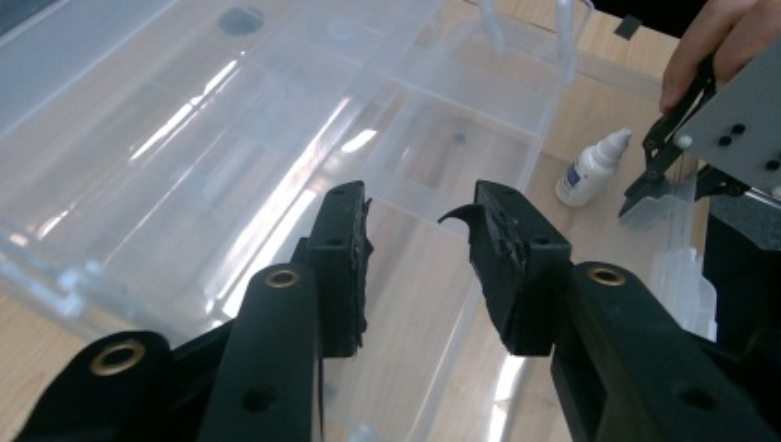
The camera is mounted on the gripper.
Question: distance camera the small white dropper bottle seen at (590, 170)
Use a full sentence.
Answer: The small white dropper bottle seen at (590, 170) has a depth from the camera of 31.1 centimeters.

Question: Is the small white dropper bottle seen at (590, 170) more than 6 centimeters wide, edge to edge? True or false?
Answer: false

